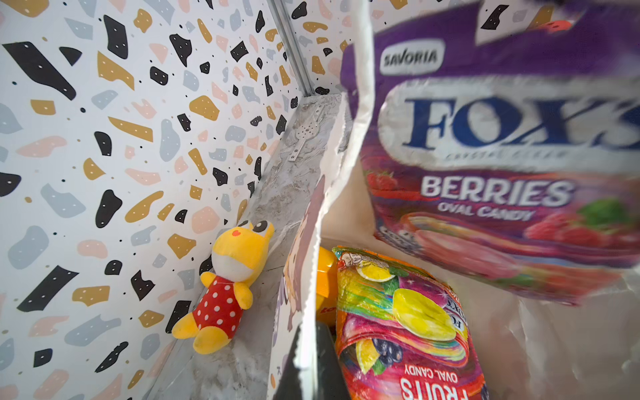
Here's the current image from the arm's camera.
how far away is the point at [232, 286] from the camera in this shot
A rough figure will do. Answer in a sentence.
It's 36 centimeters away.
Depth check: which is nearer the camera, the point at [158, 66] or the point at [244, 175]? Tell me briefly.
Should be the point at [158, 66].
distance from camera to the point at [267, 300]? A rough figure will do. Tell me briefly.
Depth: 39 centimeters.
